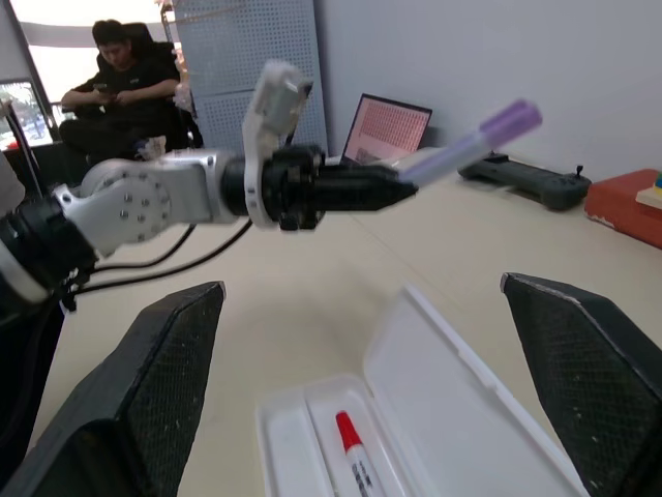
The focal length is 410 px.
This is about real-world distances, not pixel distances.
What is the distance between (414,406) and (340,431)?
0.193 feet

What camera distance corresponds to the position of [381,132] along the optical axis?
1.13 m

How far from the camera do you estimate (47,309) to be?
0.960 feet

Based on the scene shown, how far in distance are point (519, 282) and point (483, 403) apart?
0.483ft

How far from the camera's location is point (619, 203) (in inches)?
20.63

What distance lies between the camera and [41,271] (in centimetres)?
26.8

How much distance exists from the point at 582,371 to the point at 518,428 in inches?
5.71

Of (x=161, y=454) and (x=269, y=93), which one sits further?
(x=269, y=93)

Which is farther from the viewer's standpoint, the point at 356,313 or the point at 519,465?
the point at 356,313

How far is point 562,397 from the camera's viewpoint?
78 millimetres

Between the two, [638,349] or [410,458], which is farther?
[410,458]

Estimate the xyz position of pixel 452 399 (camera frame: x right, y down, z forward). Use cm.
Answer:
(7.4, 8.8, 23.8)

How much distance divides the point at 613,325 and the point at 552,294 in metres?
0.01

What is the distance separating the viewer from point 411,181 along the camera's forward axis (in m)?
0.28

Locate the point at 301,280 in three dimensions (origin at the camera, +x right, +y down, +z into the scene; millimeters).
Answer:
(-28, 37, 476)

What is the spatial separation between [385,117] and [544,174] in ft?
1.85

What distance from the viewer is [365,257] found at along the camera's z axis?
0.52 m

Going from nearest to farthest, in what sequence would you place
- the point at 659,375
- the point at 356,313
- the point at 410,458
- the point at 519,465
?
the point at 659,375 → the point at 519,465 → the point at 410,458 → the point at 356,313

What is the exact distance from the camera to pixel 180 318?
0.08 meters

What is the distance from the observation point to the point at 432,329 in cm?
26.1

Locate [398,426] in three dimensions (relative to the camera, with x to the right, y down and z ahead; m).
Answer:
(0.051, 0.124, 0.282)

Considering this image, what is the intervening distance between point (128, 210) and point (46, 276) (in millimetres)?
69

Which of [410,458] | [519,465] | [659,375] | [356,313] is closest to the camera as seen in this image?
[659,375]
